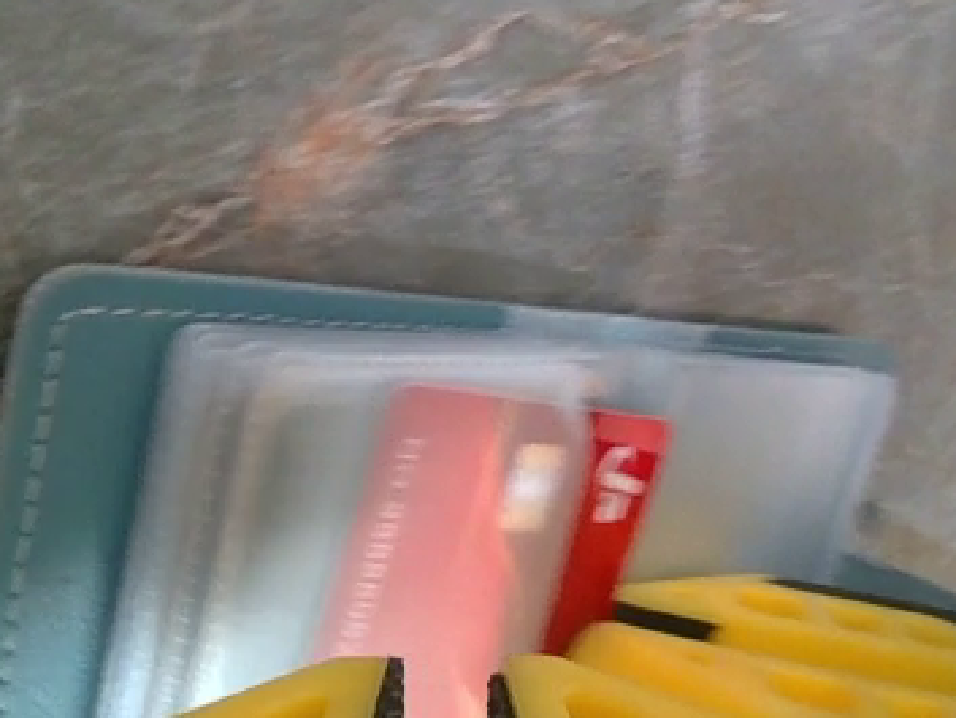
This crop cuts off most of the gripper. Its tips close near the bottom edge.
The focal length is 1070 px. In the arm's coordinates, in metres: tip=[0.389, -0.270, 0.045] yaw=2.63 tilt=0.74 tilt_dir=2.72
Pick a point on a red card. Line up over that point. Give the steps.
Red card: pixel (624, 483)
Spot straight below the gripper: (281, 574)
Offset right in the picture ≈ 0.048 m
Offset up in the picture ≈ -0.005 m (as if seen from straight overhead; perspective puts the point's pixel above the landing spot)
Picture right, in the arm's axes = (cos(yaw), sin(yaw)) = (cos(2.63), sin(2.63)) = (-0.872, 0.490)
Picture up, in the arm's axes = (-sin(yaw), cos(yaw)) = (-0.490, -0.872)
Move = offset right · picture right + offset up · picture up = 0.048 · (-0.872, 0.490) + (-0.005) · (-0.490, -0.872) = (-0.039, 0.028) m
New position = tip + move = (0.389, -0.270) + (-0.039, 0.028) = (0.350, -0.242) m
Distance to move = √((-0.039)² + 0.028²) = 0.048 m
Lined up already (within 0.02 m)? 0.048 ≥ 0.02, so no
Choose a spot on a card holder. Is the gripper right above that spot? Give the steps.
Card holder: pixel (44, 524)
Spot straight below the gripper: (281, 574)
Offset right in the picture ≈ -0.021 m
Offset up in the picture ≈ 0.013 m
Picture right, in the arm's axes = (cos(yaw), sin(yaw)) = (cos(2.63), sin(2.63)) = (-0.872, 0.490)
Picture up, in the arm's axes = (-sin(yaw), cos(yaw)) = (-0.490, -0.872)
Move = offset right · picture right + offset up · picture up = -0.021 · (-0.872, 0.490) + 0.013 · (-0.490, -0.872) = (0.012, -0.022) m
New position = tip + move = (0.389, -0.270) + (0.012, -0.022) = (0.401, -0.292) m
Distance to move = √(0.012² + (-0.022)²) = 0.025 m
Lined up (within 0.02 m)? 0.025 ≥ 0.02, so no
